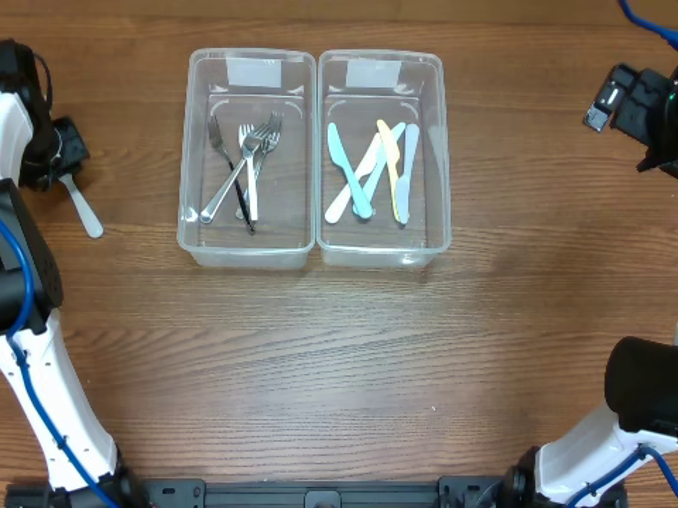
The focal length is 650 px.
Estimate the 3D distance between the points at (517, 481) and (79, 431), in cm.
47.0
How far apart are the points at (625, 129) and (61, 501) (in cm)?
67.1
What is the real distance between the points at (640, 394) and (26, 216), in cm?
52.3
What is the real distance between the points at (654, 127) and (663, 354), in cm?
24.7
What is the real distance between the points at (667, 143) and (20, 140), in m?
0.64
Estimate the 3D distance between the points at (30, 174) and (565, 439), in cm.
73.5
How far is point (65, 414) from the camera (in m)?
0.63
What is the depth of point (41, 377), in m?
0.60
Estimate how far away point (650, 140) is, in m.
0.62
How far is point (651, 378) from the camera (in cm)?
47.2
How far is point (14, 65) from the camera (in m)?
0.77
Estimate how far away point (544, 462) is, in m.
0.69
